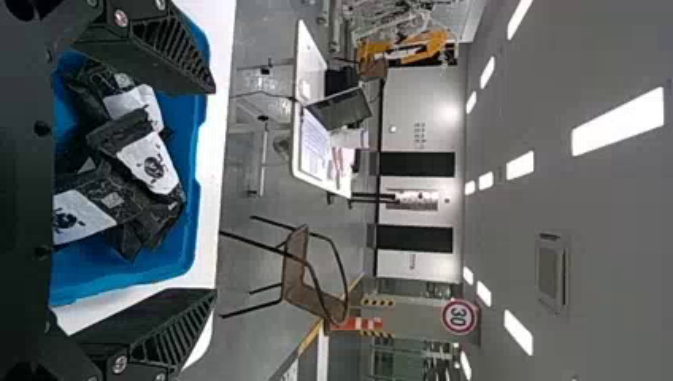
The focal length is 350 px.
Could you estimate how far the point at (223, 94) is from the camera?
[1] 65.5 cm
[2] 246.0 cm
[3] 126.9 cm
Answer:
1
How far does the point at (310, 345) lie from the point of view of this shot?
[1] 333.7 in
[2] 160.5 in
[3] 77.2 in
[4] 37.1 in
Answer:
2
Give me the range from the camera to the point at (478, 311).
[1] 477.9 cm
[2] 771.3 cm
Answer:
2
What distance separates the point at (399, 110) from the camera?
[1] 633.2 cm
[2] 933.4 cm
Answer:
2
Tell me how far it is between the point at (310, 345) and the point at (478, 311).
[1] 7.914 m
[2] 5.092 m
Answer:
2
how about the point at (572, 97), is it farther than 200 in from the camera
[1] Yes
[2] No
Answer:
2
